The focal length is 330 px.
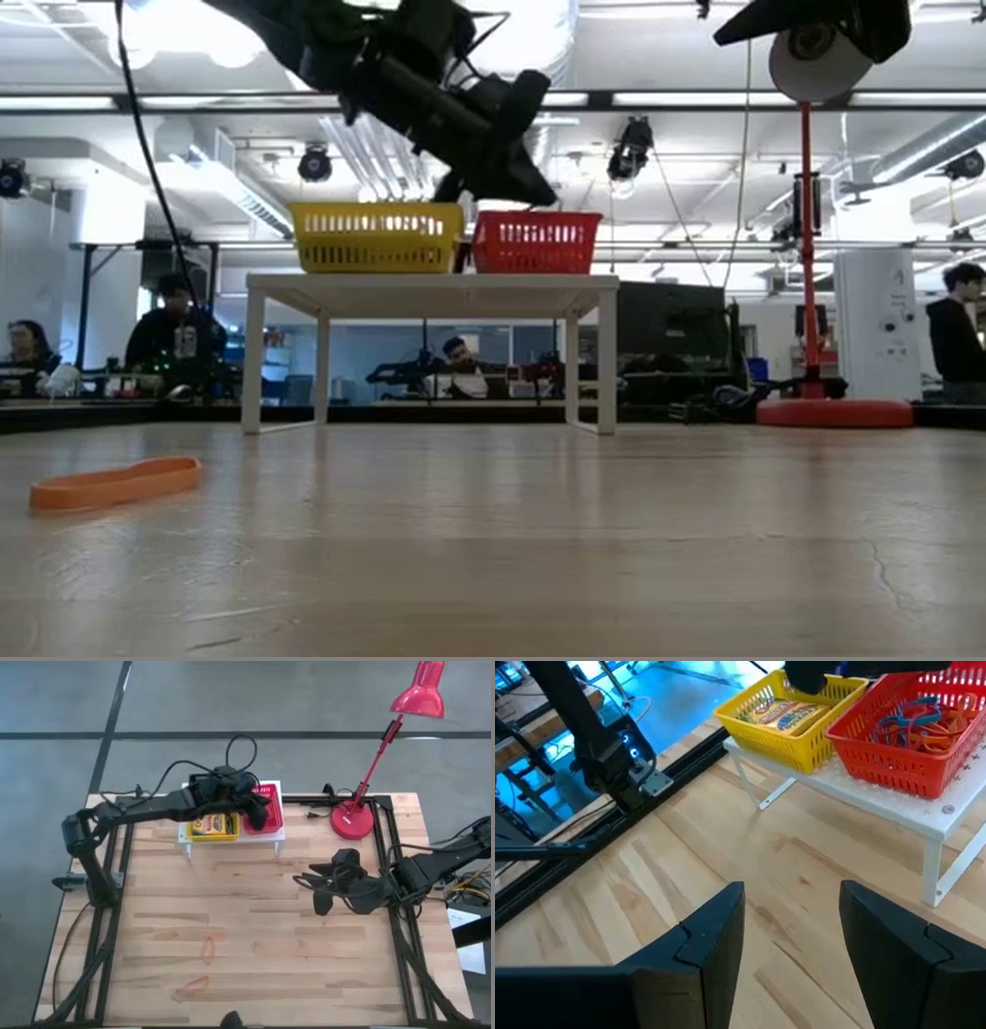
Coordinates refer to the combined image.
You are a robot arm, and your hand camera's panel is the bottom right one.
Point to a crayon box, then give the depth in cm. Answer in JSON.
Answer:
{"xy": [785, 715], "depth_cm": 38.0}

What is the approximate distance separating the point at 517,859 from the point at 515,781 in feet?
7.60

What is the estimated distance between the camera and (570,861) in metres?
0.64

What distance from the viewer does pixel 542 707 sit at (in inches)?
54.49

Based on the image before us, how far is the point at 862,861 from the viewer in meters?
0.42

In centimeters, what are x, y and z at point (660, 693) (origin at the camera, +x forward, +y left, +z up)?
(369.5, 86.9, 165.8)

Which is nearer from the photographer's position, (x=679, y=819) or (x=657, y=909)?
(x=657, y=909)

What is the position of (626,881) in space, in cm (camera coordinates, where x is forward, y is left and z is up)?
(57.1, 18.8, -6.0)

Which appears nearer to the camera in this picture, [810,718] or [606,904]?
[810,718]

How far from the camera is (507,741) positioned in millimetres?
1369

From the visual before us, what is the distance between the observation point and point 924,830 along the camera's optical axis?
265 millimetres

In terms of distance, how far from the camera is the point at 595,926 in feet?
1.74

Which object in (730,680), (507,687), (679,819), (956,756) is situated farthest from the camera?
(730,680)

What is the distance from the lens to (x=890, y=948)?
0.07 metres

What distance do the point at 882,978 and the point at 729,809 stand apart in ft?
1.73

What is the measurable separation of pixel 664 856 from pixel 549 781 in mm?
2565

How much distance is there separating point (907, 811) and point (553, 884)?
613 mm

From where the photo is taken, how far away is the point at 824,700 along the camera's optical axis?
386mm
